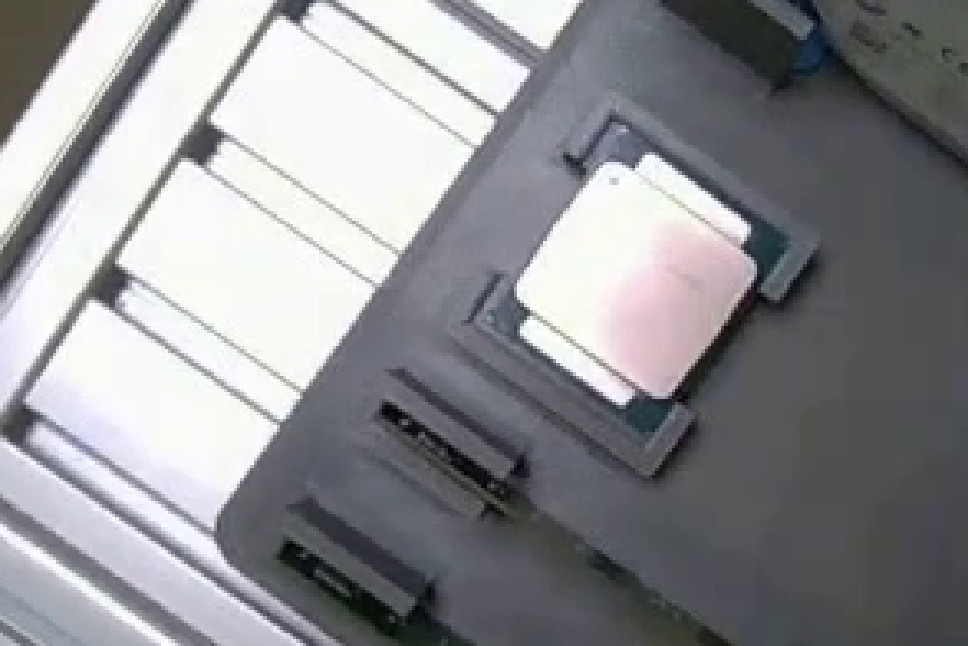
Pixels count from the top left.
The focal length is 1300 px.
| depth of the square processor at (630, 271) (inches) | 11.1 |
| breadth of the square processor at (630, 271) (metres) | 0.043 |
